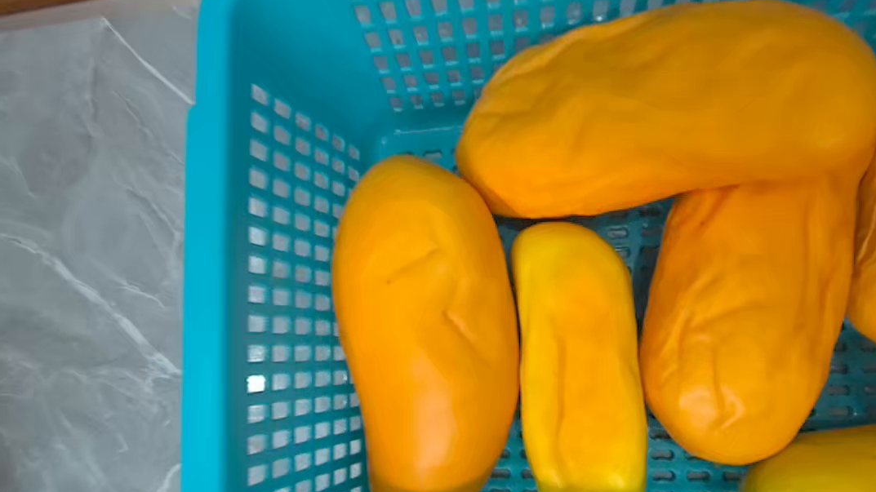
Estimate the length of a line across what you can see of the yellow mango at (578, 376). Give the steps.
True span ≈ 4.6 cm
Edge pixels: (521, 381), (638, 372)
Apparent span = √((638 - 521)² + (381 - 372)²) = 117 px
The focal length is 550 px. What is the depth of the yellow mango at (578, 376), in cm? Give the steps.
Depth = focal length · true span / apparent span = 550 · 4.6 / 117 = 21.6 cm
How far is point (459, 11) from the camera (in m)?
0.221
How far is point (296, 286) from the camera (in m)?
0.228
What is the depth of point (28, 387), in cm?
32.7
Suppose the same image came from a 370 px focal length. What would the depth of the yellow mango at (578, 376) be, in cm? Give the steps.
Depth = focal length · true span / apparent span = 370 · 4.6 / 117 = 14.5 cm
